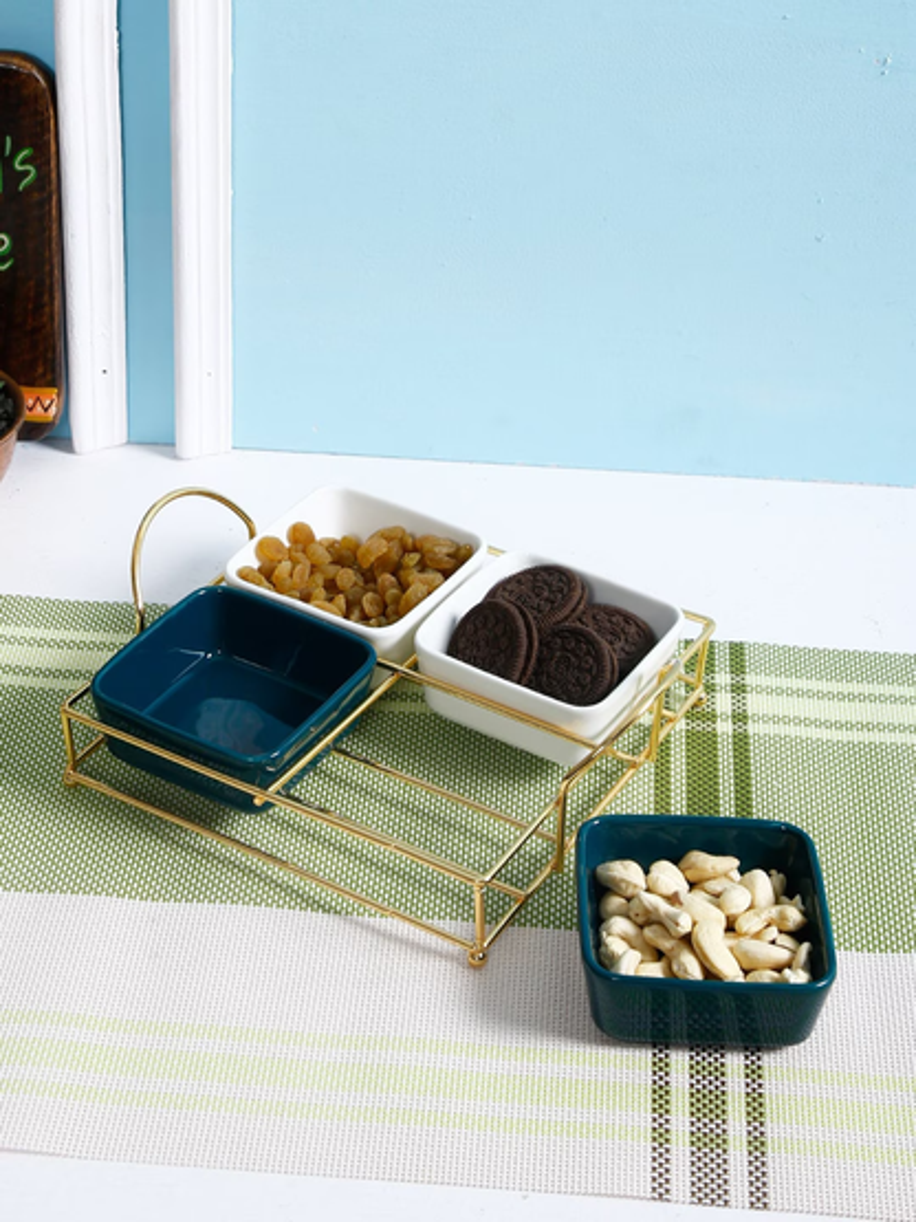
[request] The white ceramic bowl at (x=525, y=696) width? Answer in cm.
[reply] Maybe 10.9cm.
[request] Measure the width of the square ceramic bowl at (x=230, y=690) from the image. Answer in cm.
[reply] Just about 10.1cm.
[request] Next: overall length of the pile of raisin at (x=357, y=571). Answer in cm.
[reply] 10.6cm or so.
